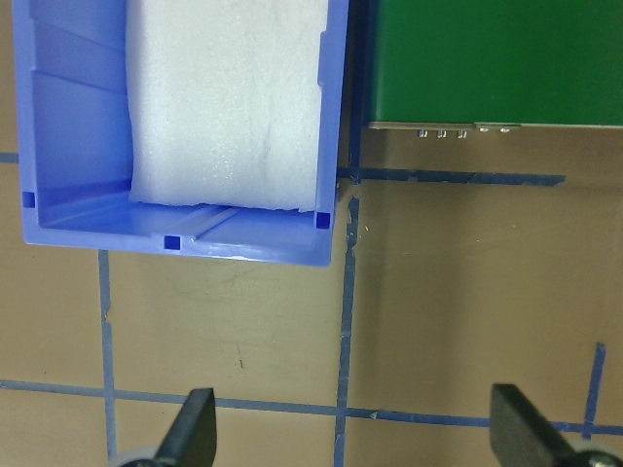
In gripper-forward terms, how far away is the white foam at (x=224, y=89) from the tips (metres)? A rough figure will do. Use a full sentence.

For the fingertips to be even with the white foam at (x=224, y=89), the arm must advance 0.24 m.

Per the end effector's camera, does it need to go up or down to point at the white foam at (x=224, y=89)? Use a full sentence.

In image space, the end effector points at the white foam at (x=224, y=89) after moving up.

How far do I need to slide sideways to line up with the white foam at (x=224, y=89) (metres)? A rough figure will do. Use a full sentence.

The lateral move that lines the hand up with the white foam at (x=224, y=89) is 0.09 m to the left.

